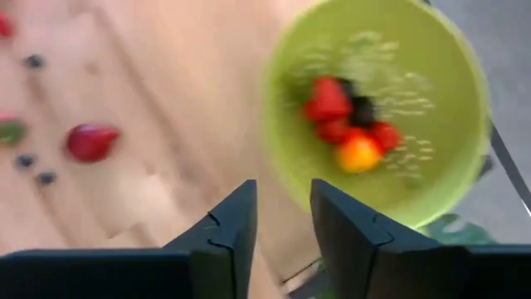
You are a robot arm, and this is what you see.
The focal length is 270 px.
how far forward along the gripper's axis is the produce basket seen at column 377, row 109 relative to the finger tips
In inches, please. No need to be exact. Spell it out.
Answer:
Five inches
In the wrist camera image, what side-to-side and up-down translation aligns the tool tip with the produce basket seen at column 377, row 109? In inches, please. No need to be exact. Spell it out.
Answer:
Right by three inches, up by zero inches
